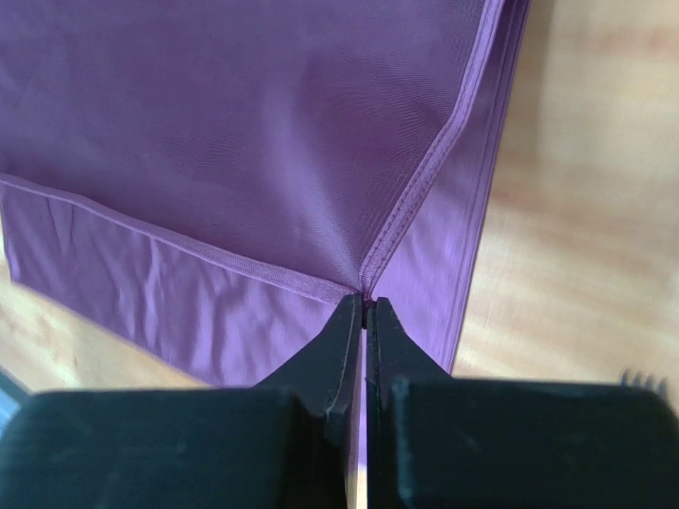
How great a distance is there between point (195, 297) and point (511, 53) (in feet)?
0.892

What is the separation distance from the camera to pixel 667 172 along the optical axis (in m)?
0.179

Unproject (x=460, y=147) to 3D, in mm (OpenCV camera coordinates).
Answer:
(60, -53, 220)

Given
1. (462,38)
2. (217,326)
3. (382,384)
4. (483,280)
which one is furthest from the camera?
(217,326)

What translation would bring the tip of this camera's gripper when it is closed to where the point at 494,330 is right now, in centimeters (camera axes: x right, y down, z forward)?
(7.4, 2.3, 8.5)

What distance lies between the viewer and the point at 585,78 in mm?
187

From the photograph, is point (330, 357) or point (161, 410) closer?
point (161, 410)

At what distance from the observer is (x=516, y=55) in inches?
7.81

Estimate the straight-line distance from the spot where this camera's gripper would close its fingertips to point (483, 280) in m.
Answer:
0.106

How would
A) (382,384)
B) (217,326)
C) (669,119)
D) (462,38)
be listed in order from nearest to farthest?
(382,384) < (669,119) < (462,38) < (217,326)

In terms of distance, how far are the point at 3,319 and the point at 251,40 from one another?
1.618 ft

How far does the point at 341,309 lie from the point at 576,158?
13.8 centimetres

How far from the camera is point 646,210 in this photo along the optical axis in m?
0.186

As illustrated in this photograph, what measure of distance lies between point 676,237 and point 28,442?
222 mm

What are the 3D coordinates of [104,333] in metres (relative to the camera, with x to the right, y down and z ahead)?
(-0.220, 0.074, 0.438)

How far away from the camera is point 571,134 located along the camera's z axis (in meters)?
0.195

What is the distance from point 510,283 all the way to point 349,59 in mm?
139

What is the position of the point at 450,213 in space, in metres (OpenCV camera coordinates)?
(0.057, -0.021, 0.231)

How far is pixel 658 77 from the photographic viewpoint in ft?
0.570

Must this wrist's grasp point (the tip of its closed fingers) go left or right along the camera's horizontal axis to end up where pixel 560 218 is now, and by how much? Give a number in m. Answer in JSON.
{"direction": "right", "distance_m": 0.095}

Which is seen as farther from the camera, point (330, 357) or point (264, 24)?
point (264, 24)

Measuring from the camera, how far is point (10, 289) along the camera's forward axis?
1.715ft

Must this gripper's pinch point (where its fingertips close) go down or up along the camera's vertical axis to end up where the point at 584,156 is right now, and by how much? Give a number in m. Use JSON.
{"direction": "up", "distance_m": 0.060}

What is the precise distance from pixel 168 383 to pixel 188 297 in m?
0.093

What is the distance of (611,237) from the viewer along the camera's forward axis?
0.641 feet

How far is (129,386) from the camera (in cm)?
43.6

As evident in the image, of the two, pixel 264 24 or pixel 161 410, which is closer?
pixel 161 410
